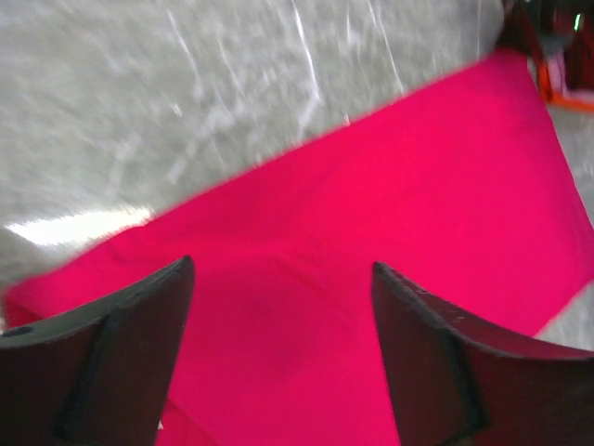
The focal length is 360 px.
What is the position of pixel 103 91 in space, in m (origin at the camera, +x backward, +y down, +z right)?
(-0.309, -0.115, -0.165)

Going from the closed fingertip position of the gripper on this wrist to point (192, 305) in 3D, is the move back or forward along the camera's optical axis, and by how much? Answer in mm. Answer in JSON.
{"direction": "forward", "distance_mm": 169}

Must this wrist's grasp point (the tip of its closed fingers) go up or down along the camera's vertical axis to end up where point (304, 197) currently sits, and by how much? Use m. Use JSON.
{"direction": "up", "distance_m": 0.046}

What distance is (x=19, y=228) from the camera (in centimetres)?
28.0

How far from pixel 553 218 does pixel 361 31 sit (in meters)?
0.372

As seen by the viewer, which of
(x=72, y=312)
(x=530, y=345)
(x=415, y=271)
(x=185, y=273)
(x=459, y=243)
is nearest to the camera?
(x=530, y=345)

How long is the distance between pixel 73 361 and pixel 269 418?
310mm

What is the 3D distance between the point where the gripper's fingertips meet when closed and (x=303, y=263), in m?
0.209

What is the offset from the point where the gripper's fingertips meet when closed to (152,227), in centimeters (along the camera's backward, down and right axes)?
(-16.3, -1.6, -11.7)

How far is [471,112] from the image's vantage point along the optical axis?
0.463 meters

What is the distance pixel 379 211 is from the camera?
0.400 meters

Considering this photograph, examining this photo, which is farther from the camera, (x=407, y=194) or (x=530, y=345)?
(x=407, y=194)

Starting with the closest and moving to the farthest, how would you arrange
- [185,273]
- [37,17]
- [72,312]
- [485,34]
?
[72,312]
[185,273]
[37,17]
[485,34]

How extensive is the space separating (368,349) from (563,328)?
0.322m

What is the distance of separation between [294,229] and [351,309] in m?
0.103

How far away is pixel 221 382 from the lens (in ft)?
1.066

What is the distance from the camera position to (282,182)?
0.358m

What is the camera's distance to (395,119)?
418 mm

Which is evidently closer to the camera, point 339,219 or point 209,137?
point 209,137

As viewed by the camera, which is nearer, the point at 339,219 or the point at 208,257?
the point at 208,257

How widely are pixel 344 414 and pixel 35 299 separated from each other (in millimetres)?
298

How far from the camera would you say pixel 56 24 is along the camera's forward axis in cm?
30.0

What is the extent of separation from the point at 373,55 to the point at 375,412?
0.395 meters

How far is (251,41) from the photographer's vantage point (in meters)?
0.362

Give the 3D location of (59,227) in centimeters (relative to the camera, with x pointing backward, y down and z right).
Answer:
(-29.1, 0.1, -19.0)

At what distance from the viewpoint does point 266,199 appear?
0.350 meters

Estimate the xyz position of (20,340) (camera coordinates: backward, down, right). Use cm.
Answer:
(-6.6, 2.1, -5.0)
